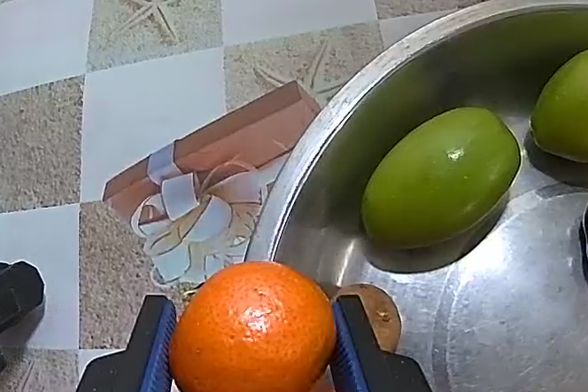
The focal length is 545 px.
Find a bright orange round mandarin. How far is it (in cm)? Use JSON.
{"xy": [254, 343], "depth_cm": 9.5}
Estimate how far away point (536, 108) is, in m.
0.166
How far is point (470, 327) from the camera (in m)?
0.166
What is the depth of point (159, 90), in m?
0.226
